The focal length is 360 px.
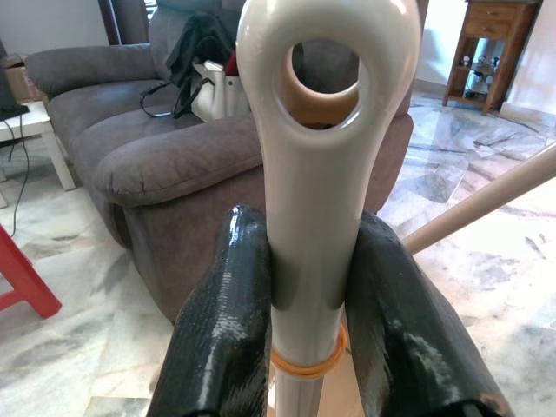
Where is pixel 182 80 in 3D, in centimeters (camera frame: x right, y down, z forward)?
(-30.5, -39.4, 111.1)

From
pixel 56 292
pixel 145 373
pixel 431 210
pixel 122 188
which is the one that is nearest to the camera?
pixel 122 188

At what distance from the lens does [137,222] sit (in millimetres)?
739

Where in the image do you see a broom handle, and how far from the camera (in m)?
[316,174], 0.064 m

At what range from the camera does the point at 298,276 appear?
3.16 inches

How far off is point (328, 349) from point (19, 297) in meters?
1.140

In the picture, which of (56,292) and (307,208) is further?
(56,292)

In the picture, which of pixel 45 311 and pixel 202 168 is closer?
pixel 202 168

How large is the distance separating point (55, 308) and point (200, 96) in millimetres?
757

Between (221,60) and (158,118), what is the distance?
0.286 m

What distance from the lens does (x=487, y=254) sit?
122.3 centimetres

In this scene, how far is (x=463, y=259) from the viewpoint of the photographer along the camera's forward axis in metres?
1.208

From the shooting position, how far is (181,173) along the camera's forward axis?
70.3cm

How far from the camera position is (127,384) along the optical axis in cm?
86.3

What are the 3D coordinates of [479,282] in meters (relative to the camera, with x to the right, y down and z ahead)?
(0.624, 0.239, 1.114)

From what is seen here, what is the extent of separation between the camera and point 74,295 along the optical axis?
110.8cm

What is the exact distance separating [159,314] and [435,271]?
874 millimetres

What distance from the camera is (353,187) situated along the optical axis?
0.068 meters
